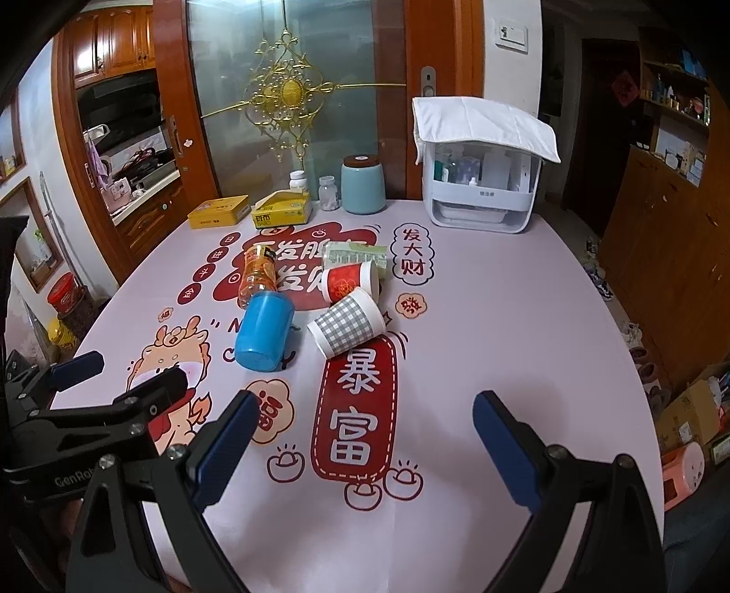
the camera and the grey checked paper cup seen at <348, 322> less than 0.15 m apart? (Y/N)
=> N
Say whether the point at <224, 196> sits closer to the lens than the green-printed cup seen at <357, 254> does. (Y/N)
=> N
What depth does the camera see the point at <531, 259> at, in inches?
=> The depth is 20.3 in.
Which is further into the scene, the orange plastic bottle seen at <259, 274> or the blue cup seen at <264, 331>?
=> The orange plastic bottle is the farther one.
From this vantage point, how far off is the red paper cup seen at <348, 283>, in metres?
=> It's about 0.397 m away.
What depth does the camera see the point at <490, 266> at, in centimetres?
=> Around 49.9 cm.
